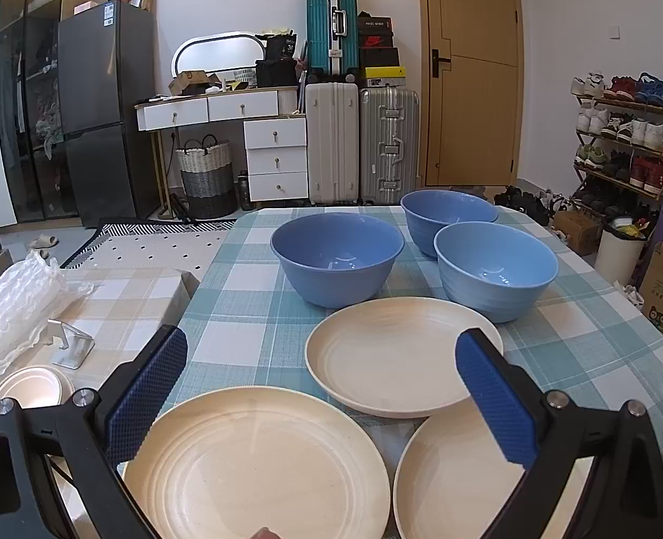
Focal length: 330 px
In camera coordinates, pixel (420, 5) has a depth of 2.04 m.
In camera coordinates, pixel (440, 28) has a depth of 2.16 m.
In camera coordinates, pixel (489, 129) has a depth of 2.69 m.
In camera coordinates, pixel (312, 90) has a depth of 1.93 m.
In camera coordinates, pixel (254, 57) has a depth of 2.07 m.
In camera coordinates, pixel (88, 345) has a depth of 0.54 m.
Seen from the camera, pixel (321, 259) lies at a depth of 0.59 m.
